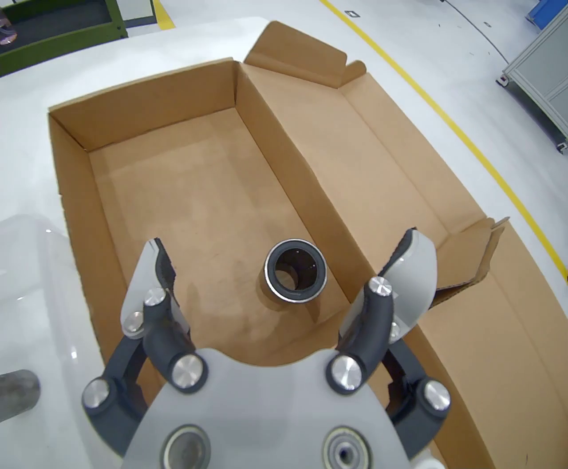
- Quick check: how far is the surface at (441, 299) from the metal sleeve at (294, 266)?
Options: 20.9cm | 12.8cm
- 12.8cm
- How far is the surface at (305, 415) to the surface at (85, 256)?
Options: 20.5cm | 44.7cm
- 20.5cm
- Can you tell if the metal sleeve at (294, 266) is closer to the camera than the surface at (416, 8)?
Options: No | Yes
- Yes
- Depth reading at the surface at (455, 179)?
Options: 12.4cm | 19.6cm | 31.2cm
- 31.2cm
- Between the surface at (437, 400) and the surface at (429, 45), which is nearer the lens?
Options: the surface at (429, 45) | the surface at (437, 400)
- the surface at (437, 400)
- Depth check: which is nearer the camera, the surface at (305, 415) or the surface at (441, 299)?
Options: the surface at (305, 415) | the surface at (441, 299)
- the surface at (305, 415)
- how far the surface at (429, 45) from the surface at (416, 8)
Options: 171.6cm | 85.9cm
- 85.9cm
